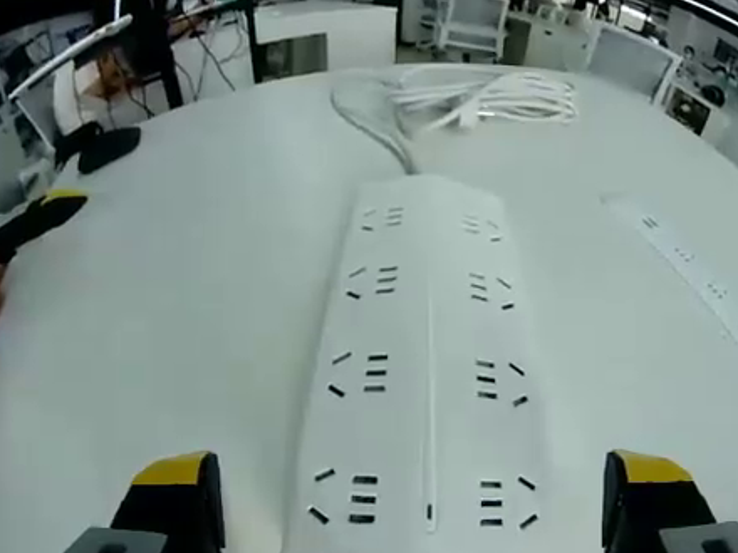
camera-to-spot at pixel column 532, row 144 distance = 12.7 inches
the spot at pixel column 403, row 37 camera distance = 141.0 inches
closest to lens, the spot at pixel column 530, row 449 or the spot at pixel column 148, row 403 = The spot at pixel column 530, row 449
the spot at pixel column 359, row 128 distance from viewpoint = 13.4 inches
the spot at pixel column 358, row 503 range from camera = 3.7 inches
